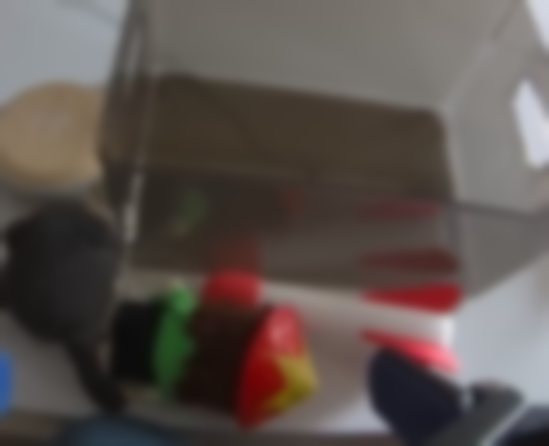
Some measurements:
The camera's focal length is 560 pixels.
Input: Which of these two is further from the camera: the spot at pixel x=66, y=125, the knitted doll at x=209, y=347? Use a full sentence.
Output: Looking at the spot at pixel x=66, y=125 and the knitted doll at x=209, y=347, the one further back is the spot at pixel x=66, y=125.
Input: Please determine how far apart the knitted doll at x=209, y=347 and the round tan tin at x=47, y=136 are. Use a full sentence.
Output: The distance from the knitted doll at x=209, y=347 to the round tan tin at x=47, y=136 is 184 mm.
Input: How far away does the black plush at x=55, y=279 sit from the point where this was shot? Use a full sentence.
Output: The distance from the camera to the black plush at x=55, y=279 is 302 mm.
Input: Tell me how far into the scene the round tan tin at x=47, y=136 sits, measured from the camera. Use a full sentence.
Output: In this image, the depth of the round tan tin at x=47, y=136 is roughly 364 mm.
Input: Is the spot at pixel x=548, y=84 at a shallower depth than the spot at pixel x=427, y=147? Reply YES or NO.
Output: YES
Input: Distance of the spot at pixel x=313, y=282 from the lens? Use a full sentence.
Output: The z-distance from the camera to the spot at pixel x=313, y=282 is 389 mm.
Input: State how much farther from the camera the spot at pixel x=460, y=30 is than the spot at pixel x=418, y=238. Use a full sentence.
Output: With the spot at pixel x=418, y=238 set to zero depth, the spot at pixel x=460, y=30 sits at 91 mm.
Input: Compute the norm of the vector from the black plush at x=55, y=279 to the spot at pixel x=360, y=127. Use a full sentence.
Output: The 3D distance between the black plush at x=55, y=279 and the spot at pixel x=360, y=127 comes to 286 mm.
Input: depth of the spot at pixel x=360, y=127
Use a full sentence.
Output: Seen from the camera, the spot at pixel x=360, y=127 lies at a depth of 474 mm.
